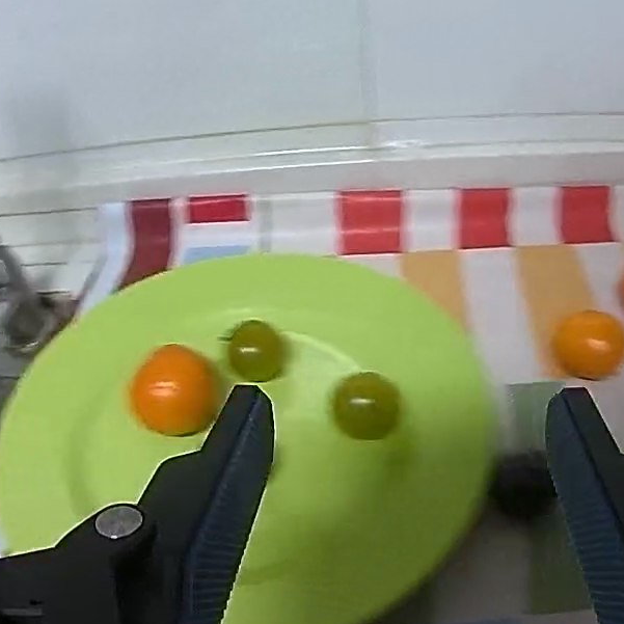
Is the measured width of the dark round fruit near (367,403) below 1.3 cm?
Nope
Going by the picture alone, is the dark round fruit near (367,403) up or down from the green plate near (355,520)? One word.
up
